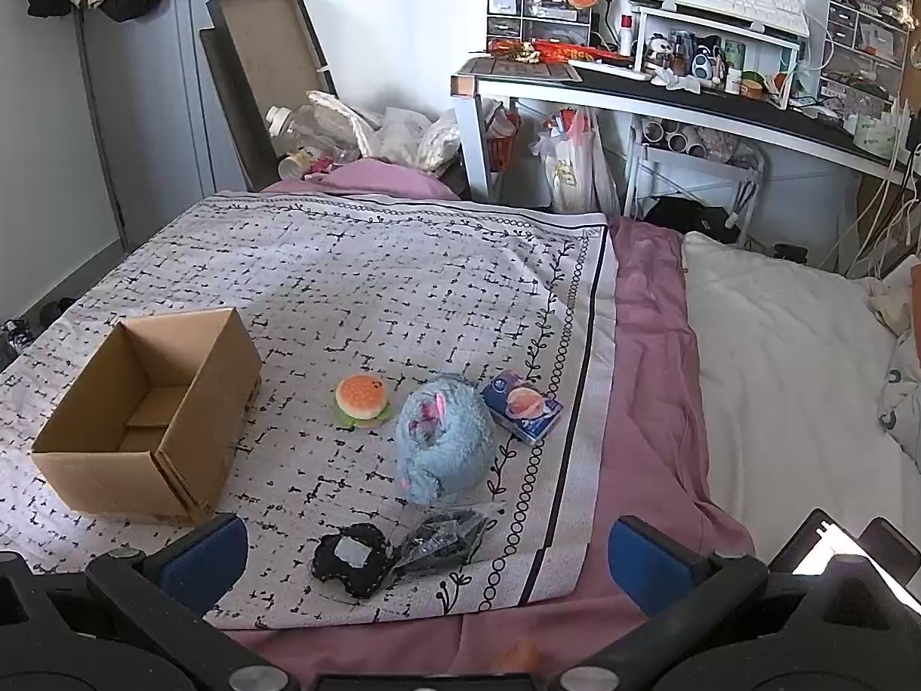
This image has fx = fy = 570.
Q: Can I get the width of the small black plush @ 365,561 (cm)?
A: 5.7
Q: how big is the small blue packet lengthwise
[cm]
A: 7.5
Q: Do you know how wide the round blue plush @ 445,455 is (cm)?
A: 7.7
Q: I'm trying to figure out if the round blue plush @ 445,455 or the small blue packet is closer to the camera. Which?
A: round blue plush
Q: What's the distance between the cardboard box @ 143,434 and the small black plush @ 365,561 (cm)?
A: 29.8
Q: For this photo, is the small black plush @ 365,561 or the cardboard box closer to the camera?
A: small black plush
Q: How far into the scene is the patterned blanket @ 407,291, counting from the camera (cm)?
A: 70.8
